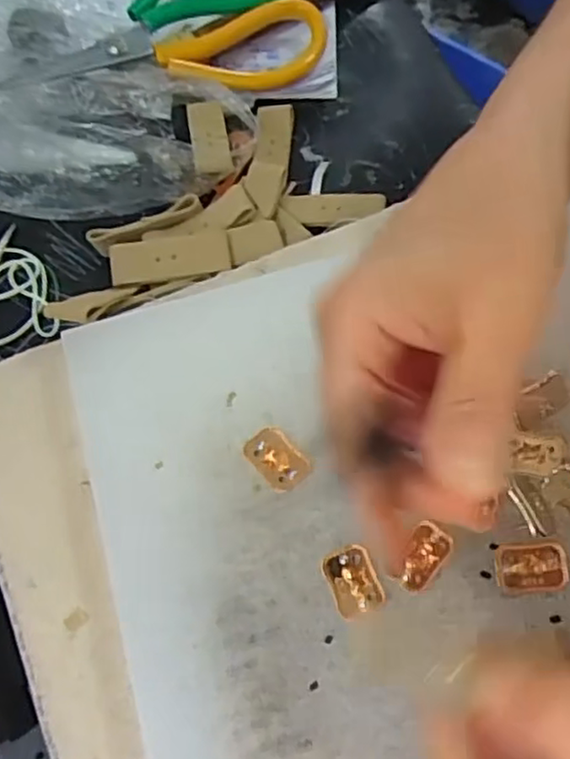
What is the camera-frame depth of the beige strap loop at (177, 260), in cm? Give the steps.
Edge pixels: (110, 268), (229, 247)
Physical size across the line of sight: about 6.1 cm
Size in the image = sqrt((229 - 110)^2 + (268 - 247)^2) = 121 px
Focal length: about 660 px
Depth = focal length * physical size / size in the image = 660 * 6.1 / 121 = 33.3 cm
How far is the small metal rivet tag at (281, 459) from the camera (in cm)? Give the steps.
Edge pixels: (255, 434), (298, 483)
Physical size across the line of sight: about 2.7 cm
Size in the image = sqrt((298 - 255)^2 + (483 - 434)^2) = 65 px
Depth = focal length * physical size / size in the image = 660 * 2.7 / 65 = 27.4 cm
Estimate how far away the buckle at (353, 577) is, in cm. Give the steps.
Edge pixels: (339, 550), (364, 612)
Physical size across the line of sight: about 2.6 cm
Size in the image = sqrt((364 - 339)^2 + (612 - 550)^2) = 67 px
Depth = focal length * physical size / size in the image = 660 * 2.6 / 67 = 25.6 cm
